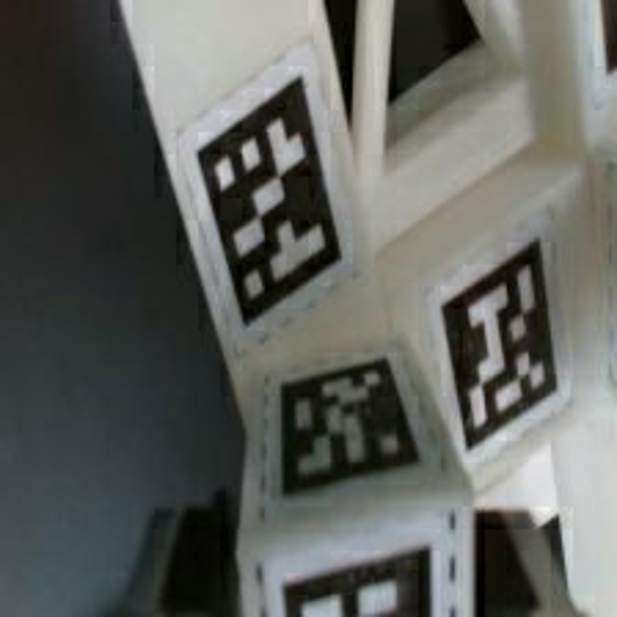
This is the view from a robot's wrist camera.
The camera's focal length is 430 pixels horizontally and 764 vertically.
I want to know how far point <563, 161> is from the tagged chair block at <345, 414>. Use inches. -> Around 2.1 in, point to point.
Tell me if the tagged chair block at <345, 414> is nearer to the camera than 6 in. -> yes
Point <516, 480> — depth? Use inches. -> Close to 7.1 in.
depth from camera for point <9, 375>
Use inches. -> Maybe 6.2 in.
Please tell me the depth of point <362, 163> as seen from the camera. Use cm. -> Point <362, 163> sits about 8.8 cm away.
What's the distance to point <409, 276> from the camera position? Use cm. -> 8.6 cm or so.
